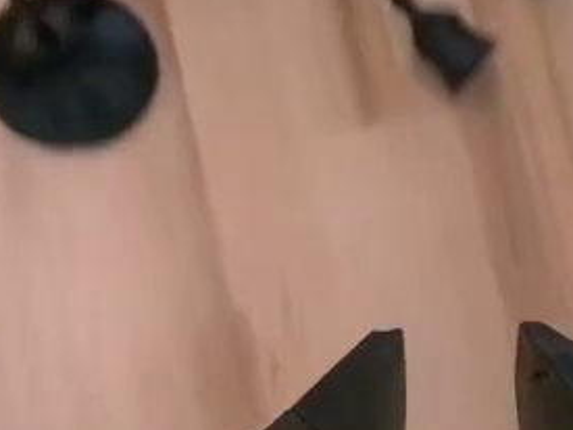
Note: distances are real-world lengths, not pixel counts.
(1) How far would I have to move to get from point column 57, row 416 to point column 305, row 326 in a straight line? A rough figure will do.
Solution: ~4 inches
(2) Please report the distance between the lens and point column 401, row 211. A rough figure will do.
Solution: ~11 inches
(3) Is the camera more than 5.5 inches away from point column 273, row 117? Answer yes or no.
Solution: yes
